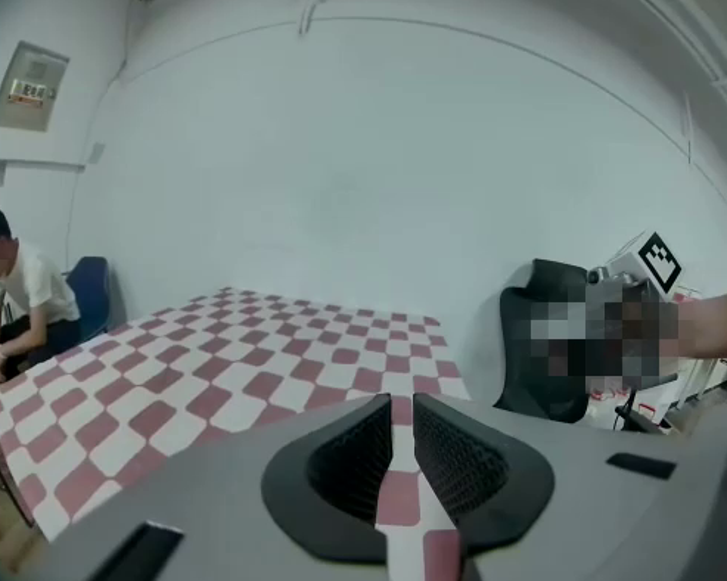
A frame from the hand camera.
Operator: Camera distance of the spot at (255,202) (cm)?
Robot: 93.3 centimeters.
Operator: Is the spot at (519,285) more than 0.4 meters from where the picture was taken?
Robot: Yes.
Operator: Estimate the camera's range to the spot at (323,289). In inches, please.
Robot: 38.5 inches.
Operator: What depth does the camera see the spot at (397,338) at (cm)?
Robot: 72.1 centimeters.
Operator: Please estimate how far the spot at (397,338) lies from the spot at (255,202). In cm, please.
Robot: 83.7 centimeters.
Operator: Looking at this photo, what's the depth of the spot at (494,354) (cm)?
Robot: 92.5 centimeters.
